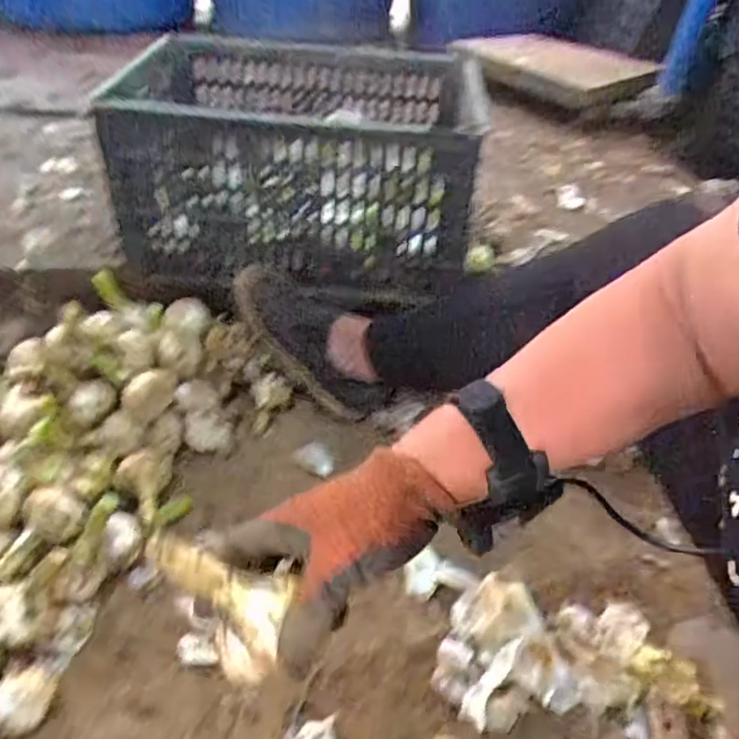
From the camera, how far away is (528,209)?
100.6 centimetres

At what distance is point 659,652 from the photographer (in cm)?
52.5

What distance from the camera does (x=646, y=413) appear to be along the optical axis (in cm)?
34.3

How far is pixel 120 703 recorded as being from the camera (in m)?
0.511

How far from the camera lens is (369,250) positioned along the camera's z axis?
0.779 m

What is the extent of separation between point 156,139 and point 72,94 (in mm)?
678

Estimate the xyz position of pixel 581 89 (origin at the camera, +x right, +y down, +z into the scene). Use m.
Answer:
(0.427, -0.566, 1.277)

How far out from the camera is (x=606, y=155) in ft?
4.188

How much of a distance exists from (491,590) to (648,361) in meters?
0.328

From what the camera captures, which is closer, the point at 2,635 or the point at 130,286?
the point at 2,635

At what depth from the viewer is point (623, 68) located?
4.599 ft

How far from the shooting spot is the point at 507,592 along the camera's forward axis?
59.4 cm

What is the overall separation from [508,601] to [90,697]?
0.367 meters

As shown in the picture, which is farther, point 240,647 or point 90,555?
point 90,555

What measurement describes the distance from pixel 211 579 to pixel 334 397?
431 mm

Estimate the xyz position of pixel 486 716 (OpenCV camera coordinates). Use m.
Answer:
(0.094, 0.279, 0.508)

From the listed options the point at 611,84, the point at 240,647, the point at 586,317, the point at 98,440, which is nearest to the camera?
the point at 240,647

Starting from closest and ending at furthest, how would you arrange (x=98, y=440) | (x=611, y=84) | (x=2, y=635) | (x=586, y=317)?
(x=586, y=317), (x=2, y=635), (x=98, y=440), (x=611, y=84)

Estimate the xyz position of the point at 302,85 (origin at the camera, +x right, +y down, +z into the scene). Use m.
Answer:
(-0.089, -0.373, 0.830)

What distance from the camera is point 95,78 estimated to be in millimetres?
1160

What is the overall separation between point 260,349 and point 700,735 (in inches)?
22.26

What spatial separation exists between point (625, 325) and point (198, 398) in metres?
0.494

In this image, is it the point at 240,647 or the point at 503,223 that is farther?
the point at 503,223
